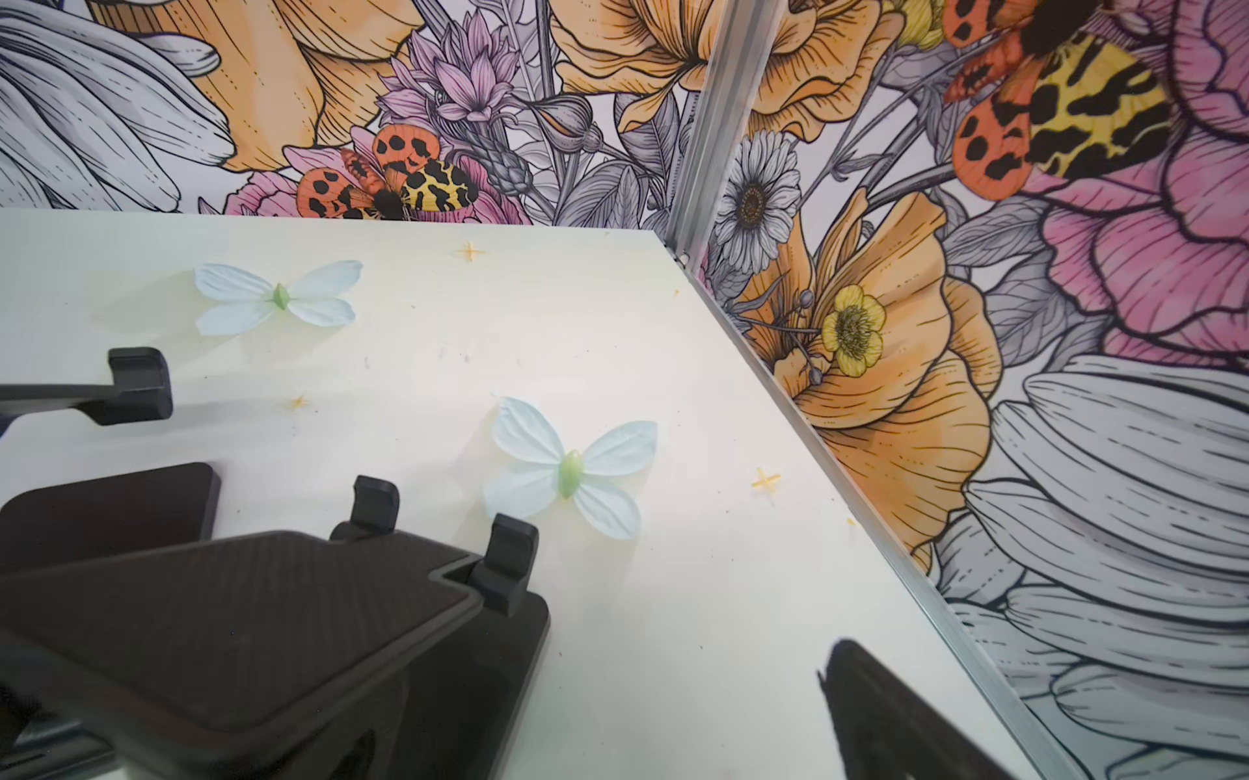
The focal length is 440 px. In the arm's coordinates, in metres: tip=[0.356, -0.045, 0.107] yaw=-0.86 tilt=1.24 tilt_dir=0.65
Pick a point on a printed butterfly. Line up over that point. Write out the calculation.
Printed butterfly: at (571, 468)
Spot straight below the gripper: (570, 748)
Offset right in the picture ≈ -0.009 m
Offset up in the picture ≈ 0.126 m
Picture right, in the arm's axes = (cos(yaw), sin(yaw)) = (cos(-0.86), sin(-0.86)) = (0.652, -0.758)
Picture up, in the arm's axes = (-sin(yaw), cos(yaw)) = (0.758, 0.652)
Move = offset right × picture right + offset up × picture up = -0.009 × (0.652, -0.758) + 0.126 × (0.758, 0.652) = (0.090, 0.089) m
Goal = tip + move = (0.356, -0.045) + (0.090, 0.089) = (0.446, 0.044) m
Distance to move = √(0.090² + 0.089²) = 0.127 m
Lined up to begin with (within 0.02 m)? 0.127 ≥ 0.02, so no
